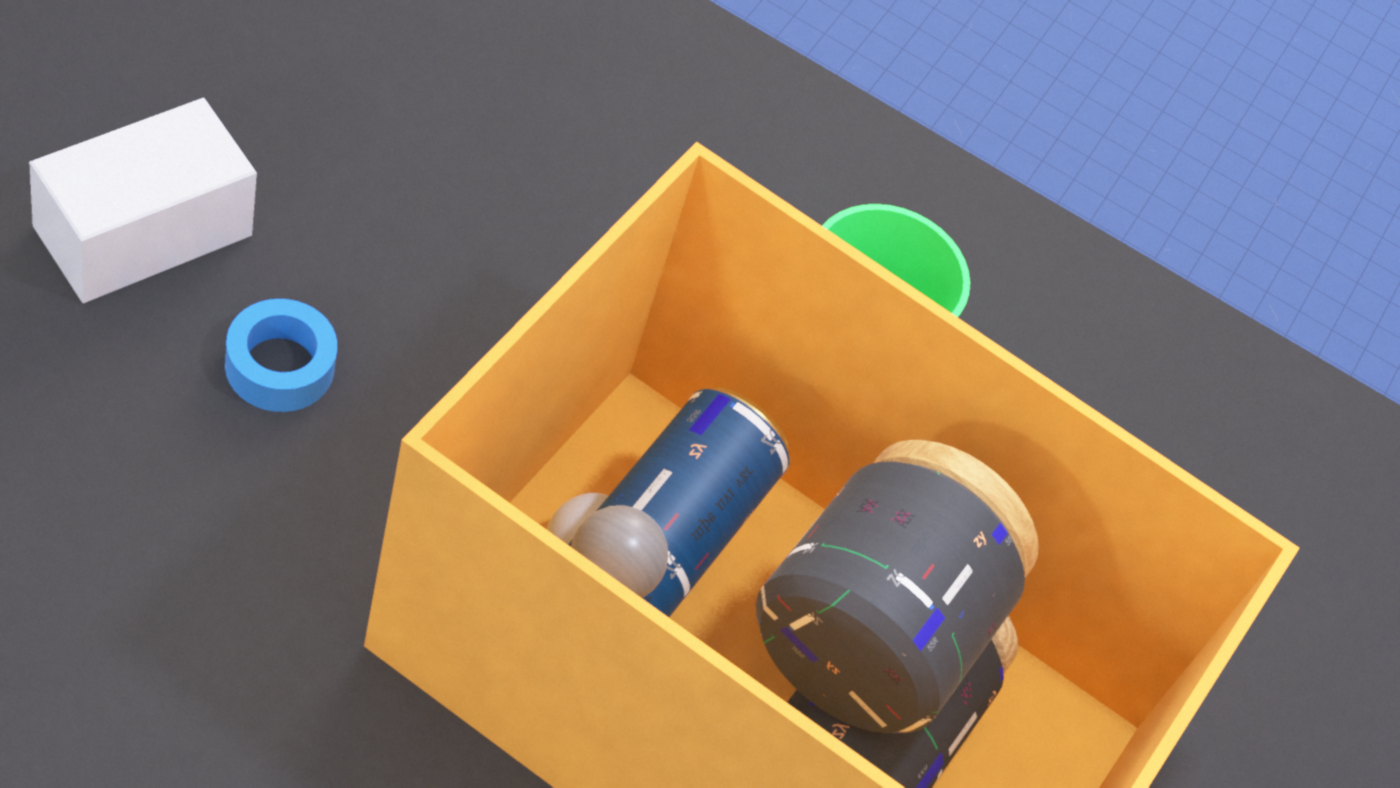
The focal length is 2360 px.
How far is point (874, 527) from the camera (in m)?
0.93
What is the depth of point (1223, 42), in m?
2.27
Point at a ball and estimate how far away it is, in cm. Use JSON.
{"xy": [624, 546], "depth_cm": 94.0}
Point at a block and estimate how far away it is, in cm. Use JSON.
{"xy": [142, 199], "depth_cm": 107.4}
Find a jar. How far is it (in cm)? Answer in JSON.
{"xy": [898, 586], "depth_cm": 91.6}
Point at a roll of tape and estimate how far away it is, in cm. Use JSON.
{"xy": [285, 326], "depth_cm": 110.0}
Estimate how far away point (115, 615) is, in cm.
101.4
